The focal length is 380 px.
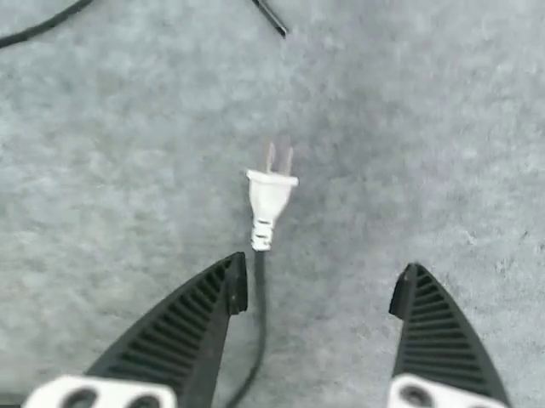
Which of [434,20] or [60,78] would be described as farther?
[434,20]

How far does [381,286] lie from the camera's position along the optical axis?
213 millimetres

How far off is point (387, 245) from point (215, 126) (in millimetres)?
113

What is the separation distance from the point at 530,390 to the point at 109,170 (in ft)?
0.899

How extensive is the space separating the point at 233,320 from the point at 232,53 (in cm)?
13.4

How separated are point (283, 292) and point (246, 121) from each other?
0.298 feet

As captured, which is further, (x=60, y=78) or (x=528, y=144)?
(x=528, y=144)

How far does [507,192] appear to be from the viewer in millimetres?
229

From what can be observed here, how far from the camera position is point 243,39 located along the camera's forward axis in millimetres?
194

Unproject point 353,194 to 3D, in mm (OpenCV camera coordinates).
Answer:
(40, -6, 208)

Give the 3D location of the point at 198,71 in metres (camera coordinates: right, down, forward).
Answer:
(-0.040, -0.065, 0.189)

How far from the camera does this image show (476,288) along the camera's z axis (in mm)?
225

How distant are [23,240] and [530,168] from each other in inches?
10.82

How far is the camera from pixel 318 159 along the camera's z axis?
0.203m

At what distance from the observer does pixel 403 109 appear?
21.4 cm

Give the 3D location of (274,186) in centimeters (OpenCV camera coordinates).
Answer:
(-0.3, -0.9, 19.2)

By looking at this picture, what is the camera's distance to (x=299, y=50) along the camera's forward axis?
20.0cm

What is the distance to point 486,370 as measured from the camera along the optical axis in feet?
0.266

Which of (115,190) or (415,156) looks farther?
(415,156)

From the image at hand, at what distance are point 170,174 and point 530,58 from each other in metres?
0.222

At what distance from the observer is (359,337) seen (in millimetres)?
210
